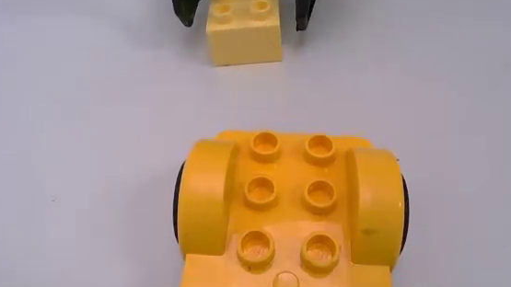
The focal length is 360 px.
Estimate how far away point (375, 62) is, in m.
0.165
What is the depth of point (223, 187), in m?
0.088
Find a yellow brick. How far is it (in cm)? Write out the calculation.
Pixel: (243, 31)
Endpoints: (206, 25), (279, 20)
Apparent size = sqrt((279 - 206)^2 + (25 - 20)^2) = 73 px
True size ≈ 3.2 cm
Distance from the camera = focal length * true size / apparent size = 360 * 3.2 / 73 = 15.8 cm
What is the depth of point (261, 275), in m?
0.087
